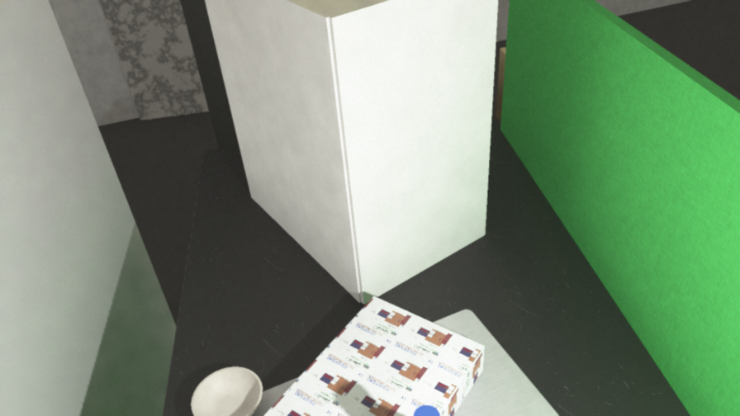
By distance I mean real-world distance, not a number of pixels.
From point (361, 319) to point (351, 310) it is 98 mm.
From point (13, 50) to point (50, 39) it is 182 mm.
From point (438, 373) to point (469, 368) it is 46 mm.
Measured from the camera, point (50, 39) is 1253 mm away.
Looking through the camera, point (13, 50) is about 1085 mm away.
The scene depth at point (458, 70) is 918 mm.
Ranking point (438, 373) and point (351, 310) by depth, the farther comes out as point (351, 310).
